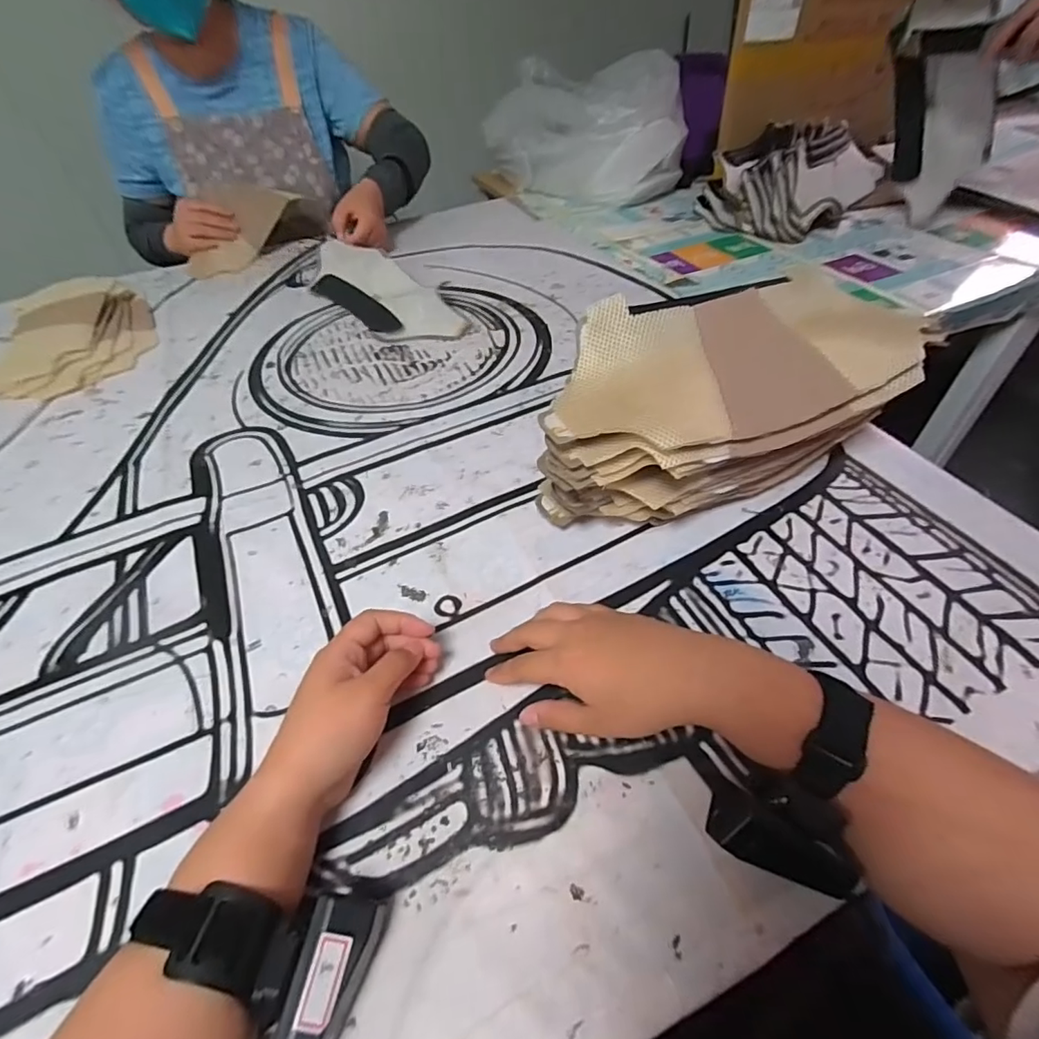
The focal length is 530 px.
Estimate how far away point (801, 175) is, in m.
0.94
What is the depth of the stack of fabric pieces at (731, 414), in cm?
44.7
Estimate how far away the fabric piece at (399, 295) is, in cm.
79.9
